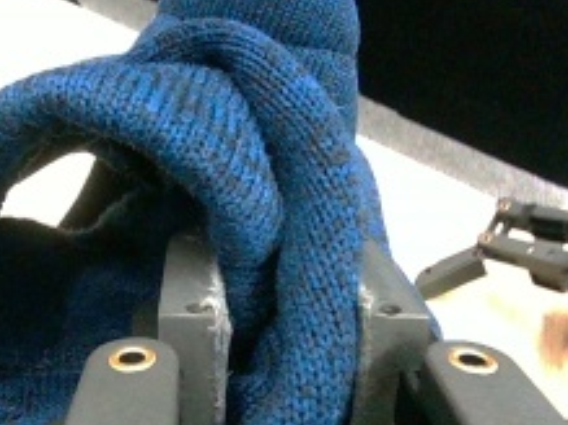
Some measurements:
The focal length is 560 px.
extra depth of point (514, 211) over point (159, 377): 26.6cm
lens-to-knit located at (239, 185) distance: 8.2cm
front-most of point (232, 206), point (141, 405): point (141, 405)
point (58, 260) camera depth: 11.6cm
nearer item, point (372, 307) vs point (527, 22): point (372, 307)
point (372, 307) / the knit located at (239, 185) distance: 2.6cm
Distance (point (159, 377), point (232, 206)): 2.8cm
